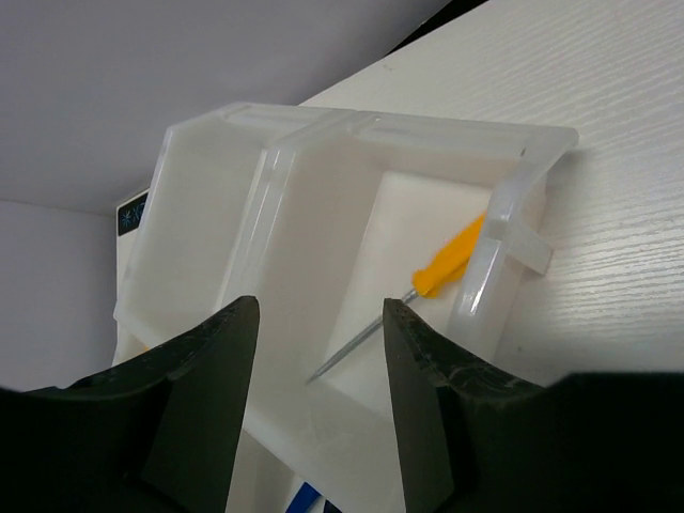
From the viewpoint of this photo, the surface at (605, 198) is 19.2 centimetres away.
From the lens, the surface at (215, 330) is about 10.9 centimetres away.
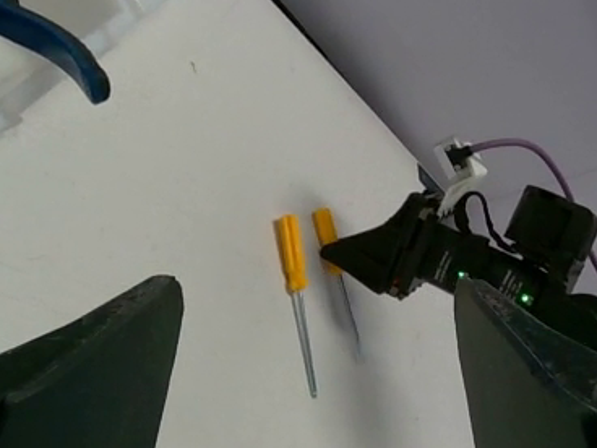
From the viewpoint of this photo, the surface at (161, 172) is 47.5 centimetres away.
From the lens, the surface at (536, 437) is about 8.7 centimetres away.
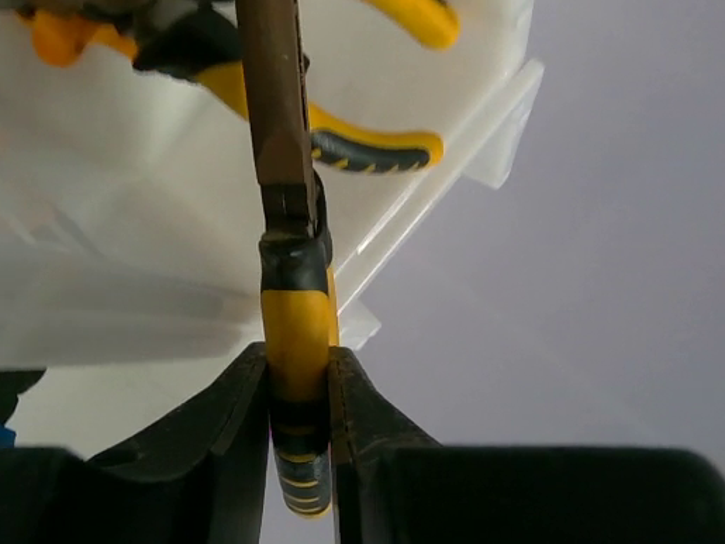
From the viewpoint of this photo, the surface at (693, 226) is 32.4 centimetres away.
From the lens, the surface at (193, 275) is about 19.0 centimetres away.
